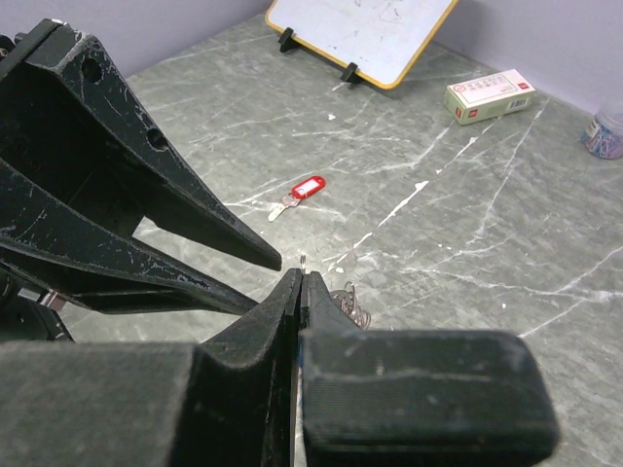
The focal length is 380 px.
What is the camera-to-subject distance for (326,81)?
627 mm

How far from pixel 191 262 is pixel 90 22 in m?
0.430

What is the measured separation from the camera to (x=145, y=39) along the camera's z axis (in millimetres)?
651

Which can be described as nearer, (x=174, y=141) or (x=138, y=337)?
(x=138, y=337)

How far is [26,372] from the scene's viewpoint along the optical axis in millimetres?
32

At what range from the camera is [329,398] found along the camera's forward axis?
0.031m

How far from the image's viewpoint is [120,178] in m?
0.169

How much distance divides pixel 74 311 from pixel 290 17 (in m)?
0.567

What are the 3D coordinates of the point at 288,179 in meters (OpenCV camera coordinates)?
(-0.040, -0.068, 0.508)

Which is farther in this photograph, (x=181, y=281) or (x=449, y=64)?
(x=449, y=64)

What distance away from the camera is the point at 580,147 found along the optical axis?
0.529 m

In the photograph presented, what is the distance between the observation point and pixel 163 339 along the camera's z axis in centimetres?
39.1

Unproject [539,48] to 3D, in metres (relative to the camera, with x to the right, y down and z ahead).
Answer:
(0.342, -0.283, 0.586)

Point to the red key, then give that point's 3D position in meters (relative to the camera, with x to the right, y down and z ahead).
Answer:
(307, 188), at (-0.015, -0.055, 0.492)

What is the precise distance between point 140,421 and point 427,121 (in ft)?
1.941

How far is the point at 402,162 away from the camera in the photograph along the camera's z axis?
20.45 inches

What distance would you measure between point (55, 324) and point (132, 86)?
415 mm
